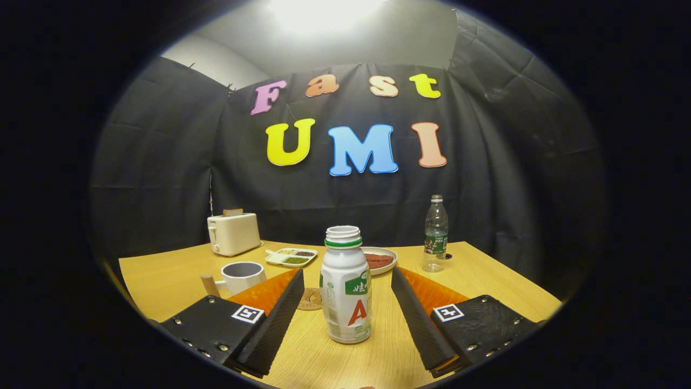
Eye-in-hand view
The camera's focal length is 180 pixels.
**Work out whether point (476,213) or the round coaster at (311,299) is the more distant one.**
point (476,213)

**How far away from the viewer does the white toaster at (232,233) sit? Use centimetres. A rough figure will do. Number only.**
55

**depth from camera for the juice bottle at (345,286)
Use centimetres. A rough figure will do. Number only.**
15

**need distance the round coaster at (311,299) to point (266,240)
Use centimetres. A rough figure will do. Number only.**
73

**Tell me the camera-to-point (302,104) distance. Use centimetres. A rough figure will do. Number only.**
88

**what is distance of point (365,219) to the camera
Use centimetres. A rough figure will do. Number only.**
84

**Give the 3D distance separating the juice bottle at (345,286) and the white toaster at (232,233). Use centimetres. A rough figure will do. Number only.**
59

